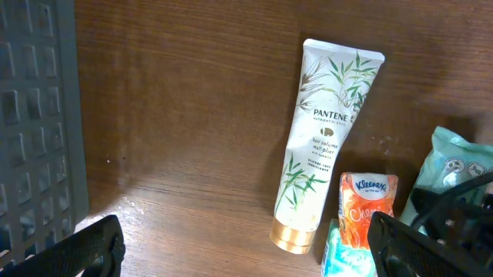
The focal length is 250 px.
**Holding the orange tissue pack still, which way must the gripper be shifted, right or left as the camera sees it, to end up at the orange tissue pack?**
Right.

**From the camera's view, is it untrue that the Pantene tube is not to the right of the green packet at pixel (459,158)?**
No.

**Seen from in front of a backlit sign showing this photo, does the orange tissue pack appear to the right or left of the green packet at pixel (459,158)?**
Left.

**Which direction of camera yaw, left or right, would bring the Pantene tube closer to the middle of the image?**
Right.

